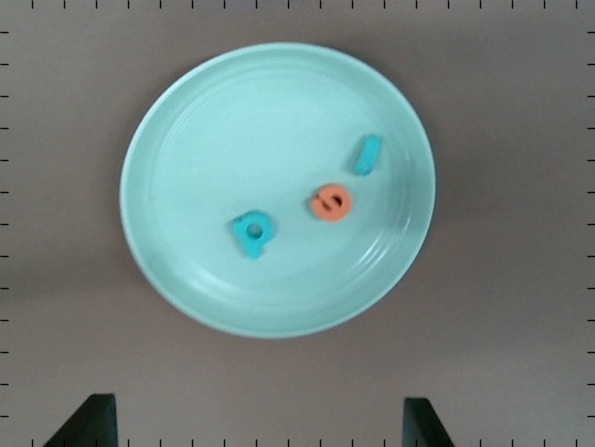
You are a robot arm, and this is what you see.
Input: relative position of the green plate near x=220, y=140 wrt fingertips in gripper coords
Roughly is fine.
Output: left 4 cm, up 10 cm and forward 16 cm
